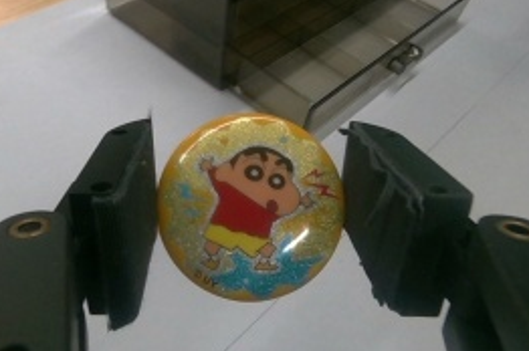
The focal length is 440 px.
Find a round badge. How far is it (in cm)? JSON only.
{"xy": [251, 198], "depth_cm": 9.4}
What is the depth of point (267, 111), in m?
0.295
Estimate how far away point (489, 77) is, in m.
0.342
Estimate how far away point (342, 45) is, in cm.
34.8
